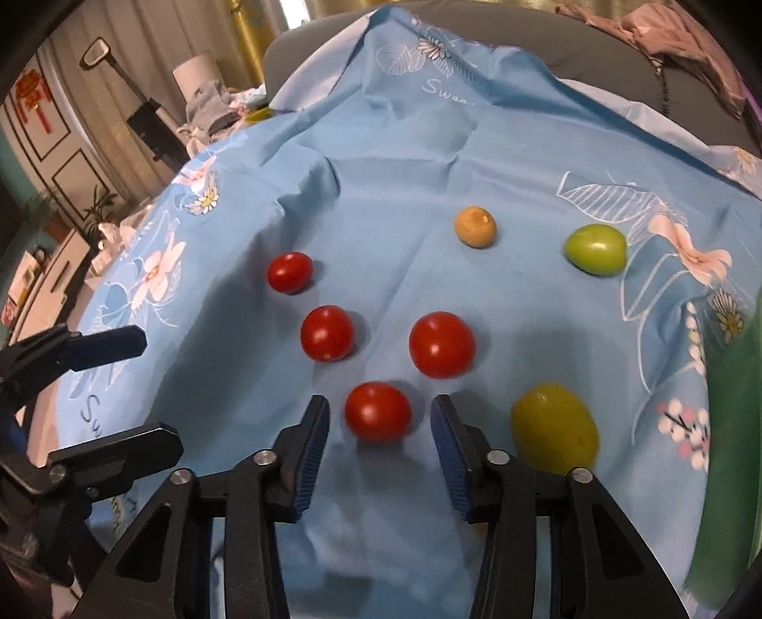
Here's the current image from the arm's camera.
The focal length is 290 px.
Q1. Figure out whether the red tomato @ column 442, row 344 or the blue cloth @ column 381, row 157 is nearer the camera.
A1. the red tomato

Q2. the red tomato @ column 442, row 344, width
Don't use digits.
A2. three centimetres

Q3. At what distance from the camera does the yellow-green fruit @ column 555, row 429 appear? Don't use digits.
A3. nine centimetres

